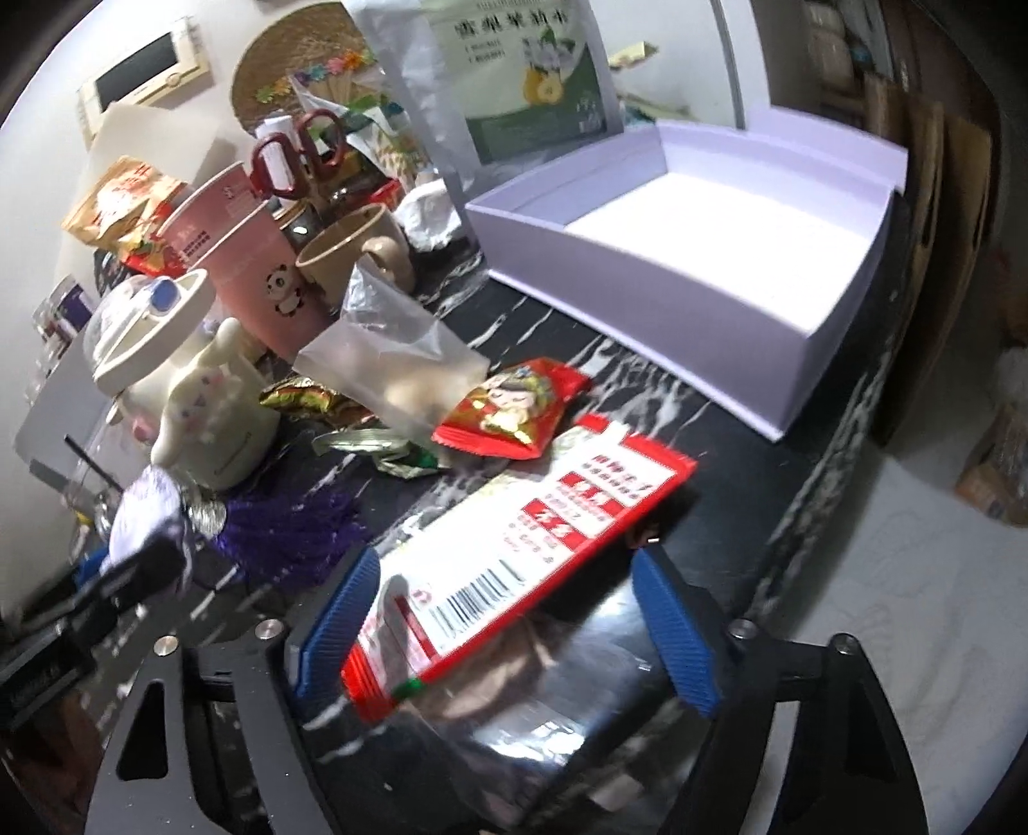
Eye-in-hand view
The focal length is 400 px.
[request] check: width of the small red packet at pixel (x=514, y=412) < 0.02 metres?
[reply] No.
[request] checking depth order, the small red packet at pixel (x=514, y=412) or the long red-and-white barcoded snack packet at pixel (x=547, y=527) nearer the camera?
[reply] That's the long red-and-white barcoded snack packet.
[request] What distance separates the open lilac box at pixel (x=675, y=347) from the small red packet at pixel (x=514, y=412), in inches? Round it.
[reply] approx 3 inches
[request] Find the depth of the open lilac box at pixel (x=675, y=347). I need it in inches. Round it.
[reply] Close to 6 inches.
